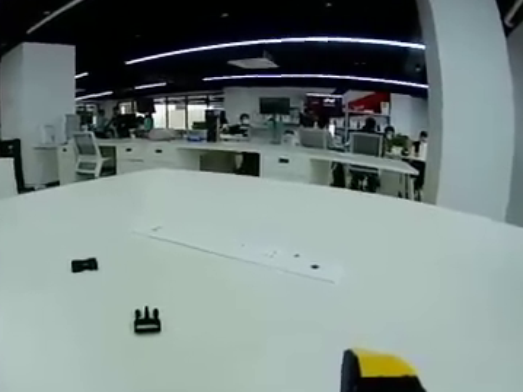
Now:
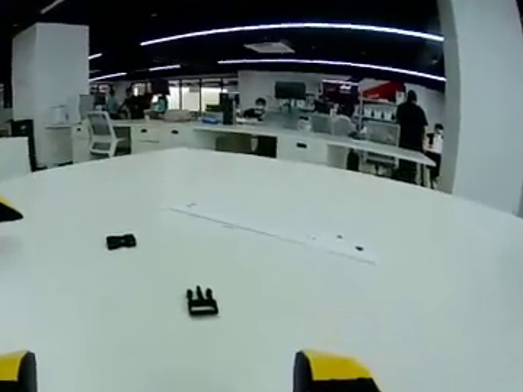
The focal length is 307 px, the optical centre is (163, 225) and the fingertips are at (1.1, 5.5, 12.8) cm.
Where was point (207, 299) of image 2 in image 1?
[152, 318]
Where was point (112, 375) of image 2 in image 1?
[63, 383]
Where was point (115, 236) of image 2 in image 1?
[79, 260]
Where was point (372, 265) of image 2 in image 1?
[329, 284]
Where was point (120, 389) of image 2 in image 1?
out of view
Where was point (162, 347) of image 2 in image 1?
[108, 361]
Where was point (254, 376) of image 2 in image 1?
[199, 390]
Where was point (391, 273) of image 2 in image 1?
[349, 289]
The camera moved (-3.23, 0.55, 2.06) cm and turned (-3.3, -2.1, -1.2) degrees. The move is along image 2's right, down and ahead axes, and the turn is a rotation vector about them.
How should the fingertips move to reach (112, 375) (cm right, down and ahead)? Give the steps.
Match in image 1: (63, 383)
Lens distortion: too large to triangulate
Estimated depth: about 15.3 cm
Right of the camera: about -2.8 cm
Down from the camera: about 8.2 cm
From the fingertips = (right, down, depth) - fingertips = (-2.8, 8.2, 15.3) - (1.1, 5.5, 12.8) = (-3.9, 2.7, 2.5) cm
Between the fingers? no
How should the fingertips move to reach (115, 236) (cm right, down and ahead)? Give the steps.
Match in image 1: (79, 260)
Lens distortion: too large to triangulate
Estimated depth: about 31.7 cm
Right of the camera = (x - centre x) * depth / focal length = (115 - 163) * 31.7 / 307 = -5.0 cm
Down from the camera = (y - centre y) * depth / focal length = (236 - 225) * 31.7 / 307 = 1.1 cm
From the fingertips = (right, down, depth) - fingertips = (-5.0, 1.1, 31.7) - (1.1, 5.5, 12.8) = (-6.1, -4.4, 18.9) cm
Between the fingers? no
